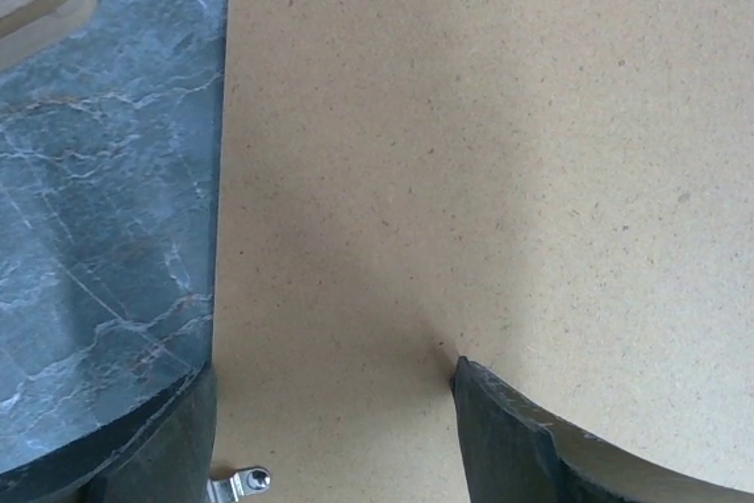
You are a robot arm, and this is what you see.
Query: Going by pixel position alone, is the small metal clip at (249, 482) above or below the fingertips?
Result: Below
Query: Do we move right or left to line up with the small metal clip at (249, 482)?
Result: Left
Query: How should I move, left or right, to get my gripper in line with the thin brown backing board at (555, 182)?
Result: Right
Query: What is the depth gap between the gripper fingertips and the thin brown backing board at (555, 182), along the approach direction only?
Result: 4.0 cm
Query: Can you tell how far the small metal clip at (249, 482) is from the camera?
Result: 15.7 cm
